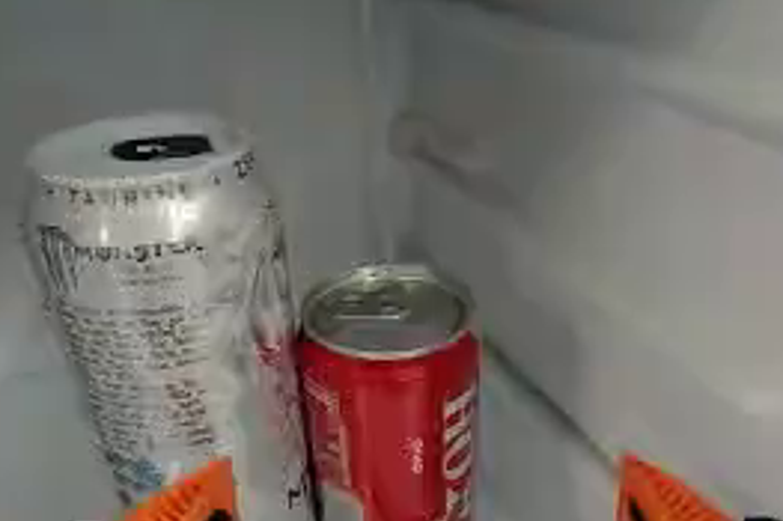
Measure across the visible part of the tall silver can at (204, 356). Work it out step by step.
True size ≈ 5.7 cm
Opposite edges: (85, 396), (289, 328)
Size in pixels = sqrt((289 - 85)^2 + (396 - 328)^2) = 215 px
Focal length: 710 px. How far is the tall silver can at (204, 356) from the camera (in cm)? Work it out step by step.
Depth = focal length * true size / size in pixels = 710 * 5.7 / 215 = 18.8 cm
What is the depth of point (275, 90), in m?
0.384
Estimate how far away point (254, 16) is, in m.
0.362
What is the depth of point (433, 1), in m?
0.333
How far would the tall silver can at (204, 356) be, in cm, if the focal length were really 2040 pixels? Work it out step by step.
Depth = focal length * true size / size in pixels = 2040 * 5.7 / 215 = 54.1 cm
